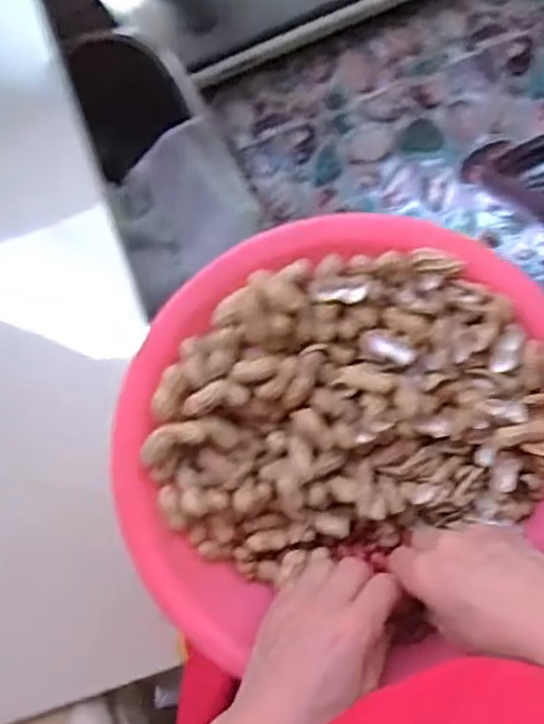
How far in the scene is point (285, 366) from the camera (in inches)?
14.86

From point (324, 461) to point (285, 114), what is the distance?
71.3 cm

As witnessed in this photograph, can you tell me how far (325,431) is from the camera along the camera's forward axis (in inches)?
15.22

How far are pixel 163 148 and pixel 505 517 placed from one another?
53.8cm

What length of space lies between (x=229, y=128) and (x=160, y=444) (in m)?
0.727

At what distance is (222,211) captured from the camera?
73.1 cm

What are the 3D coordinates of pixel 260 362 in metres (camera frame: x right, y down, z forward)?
(-0.005, 0.003, 0.375)

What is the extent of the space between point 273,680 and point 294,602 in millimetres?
46

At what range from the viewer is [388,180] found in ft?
3.077

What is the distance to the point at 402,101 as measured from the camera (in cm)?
96.0

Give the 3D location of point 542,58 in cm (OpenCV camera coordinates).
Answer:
(35.4, -38.5, 91.7)

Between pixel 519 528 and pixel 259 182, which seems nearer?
pixel 519 528

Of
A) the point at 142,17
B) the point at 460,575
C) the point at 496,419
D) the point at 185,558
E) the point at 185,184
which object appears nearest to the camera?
the point at 460,575

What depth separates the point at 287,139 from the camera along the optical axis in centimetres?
98.2

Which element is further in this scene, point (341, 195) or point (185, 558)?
point (341, 195)

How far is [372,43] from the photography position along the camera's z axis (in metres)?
0.976

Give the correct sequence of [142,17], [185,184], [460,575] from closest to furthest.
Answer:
[460,575] < [185,184] < [142,17]

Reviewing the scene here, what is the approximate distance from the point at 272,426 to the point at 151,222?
36.7 cm

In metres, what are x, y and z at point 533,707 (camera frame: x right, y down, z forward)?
(0.107, 0.143, 0.249)

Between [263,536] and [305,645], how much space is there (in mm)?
94

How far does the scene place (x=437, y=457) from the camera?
0.381 metres

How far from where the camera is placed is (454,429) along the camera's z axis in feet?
1.209

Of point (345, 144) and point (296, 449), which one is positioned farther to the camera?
point (345, 144)
